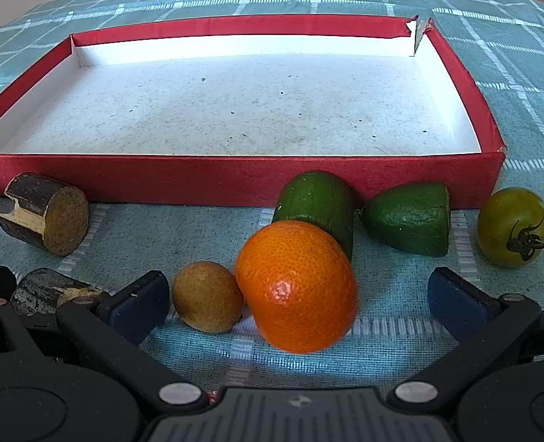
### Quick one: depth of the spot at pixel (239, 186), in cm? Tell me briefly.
Roughly 17.8 centimeters.

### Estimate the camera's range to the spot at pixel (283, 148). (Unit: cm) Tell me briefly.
Around 22.4 centimeters.

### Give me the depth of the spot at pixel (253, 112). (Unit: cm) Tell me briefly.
About 25.1 centimeters from the camera.

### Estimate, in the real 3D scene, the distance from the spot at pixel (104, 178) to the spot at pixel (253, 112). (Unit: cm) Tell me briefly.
Somewhere around 11.0 centimeters.

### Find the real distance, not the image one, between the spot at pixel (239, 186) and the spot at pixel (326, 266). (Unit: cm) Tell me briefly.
About 7.2 centimeters apart.

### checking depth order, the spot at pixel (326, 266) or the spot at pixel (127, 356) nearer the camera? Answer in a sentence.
The spot at pixel (127, 356) is the nearer one.

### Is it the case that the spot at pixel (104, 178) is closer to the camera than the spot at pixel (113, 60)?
yes

